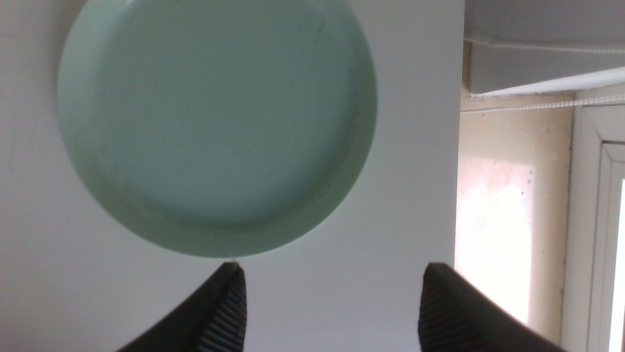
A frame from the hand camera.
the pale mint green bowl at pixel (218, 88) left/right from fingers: Left: 6.4 centimeters
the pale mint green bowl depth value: 27.1 centimeters
